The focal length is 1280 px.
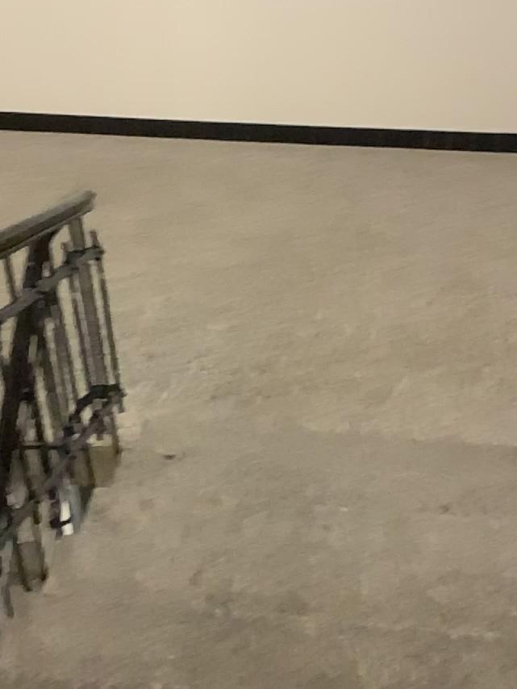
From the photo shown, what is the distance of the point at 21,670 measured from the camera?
8.45 ft

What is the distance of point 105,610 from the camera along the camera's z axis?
9.50 ft

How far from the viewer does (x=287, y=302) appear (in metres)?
4.85

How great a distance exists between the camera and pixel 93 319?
11.9ft

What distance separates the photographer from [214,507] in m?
3.54

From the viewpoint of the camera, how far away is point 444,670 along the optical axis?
265 centimetres

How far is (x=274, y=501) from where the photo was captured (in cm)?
358

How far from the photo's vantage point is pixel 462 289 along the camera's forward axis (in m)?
4.88

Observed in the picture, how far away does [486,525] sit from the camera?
3.45 metres
